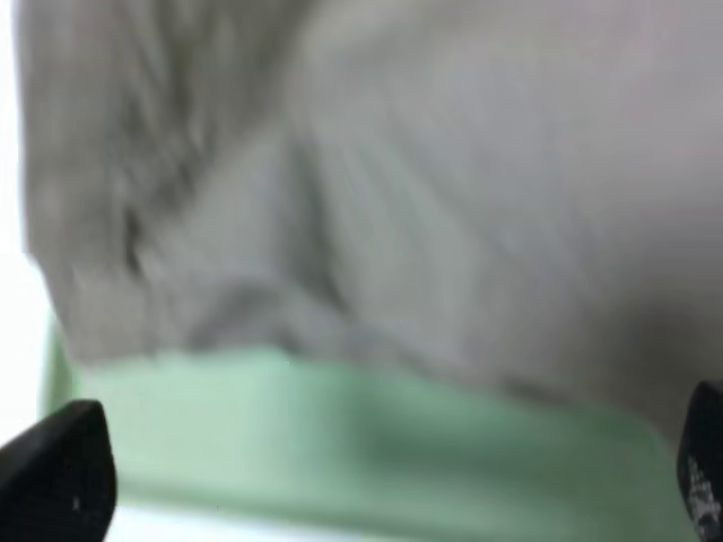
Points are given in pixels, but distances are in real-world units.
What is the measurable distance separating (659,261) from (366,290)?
0.100m

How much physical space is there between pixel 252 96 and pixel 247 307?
7.2 centimetres

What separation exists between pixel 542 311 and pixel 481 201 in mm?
44

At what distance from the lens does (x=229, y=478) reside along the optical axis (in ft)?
0.828

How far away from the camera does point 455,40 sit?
0.742ft

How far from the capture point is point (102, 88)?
0.231m

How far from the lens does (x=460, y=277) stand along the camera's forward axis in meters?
0.239

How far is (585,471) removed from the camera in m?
0.250

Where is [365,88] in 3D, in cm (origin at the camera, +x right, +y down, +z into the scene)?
(0.2, -6.0, 22.9)

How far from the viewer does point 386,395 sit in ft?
0.809

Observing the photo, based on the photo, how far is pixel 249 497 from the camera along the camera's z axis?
0.254m

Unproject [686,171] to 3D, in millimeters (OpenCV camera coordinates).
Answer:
(108, -32, 231)

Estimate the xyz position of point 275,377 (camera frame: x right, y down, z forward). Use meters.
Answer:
(-0.031, 0.039, 0.246)

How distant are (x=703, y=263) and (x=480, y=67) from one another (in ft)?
0.332

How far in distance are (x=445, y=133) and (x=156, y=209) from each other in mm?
102

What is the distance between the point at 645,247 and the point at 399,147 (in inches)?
3.57

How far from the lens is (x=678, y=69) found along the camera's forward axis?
22.6 centimetres

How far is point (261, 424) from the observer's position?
9.81 inches

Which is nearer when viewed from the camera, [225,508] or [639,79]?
[639,79]
